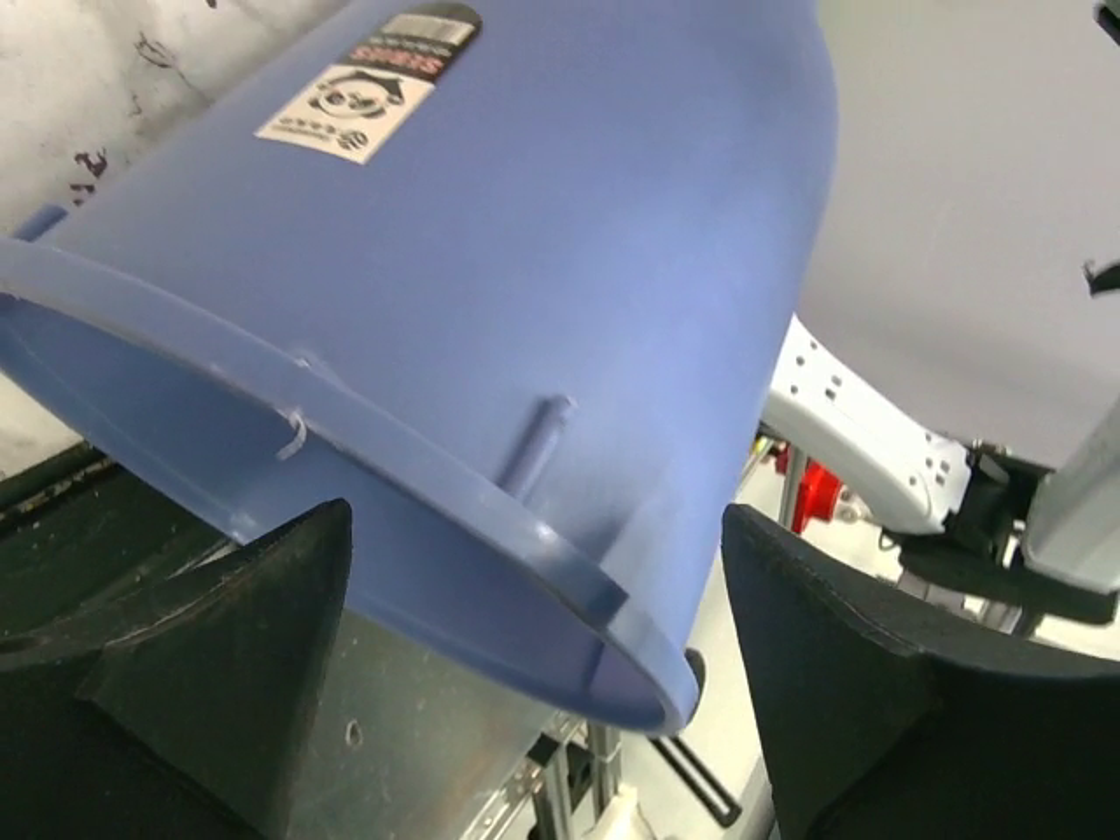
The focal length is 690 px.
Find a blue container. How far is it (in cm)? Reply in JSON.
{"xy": [487, 319], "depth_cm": 13.3}
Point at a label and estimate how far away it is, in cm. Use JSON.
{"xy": [363, 97], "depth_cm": 15.4}
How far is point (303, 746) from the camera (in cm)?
12.4
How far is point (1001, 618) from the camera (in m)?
0.48
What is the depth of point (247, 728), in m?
0.10
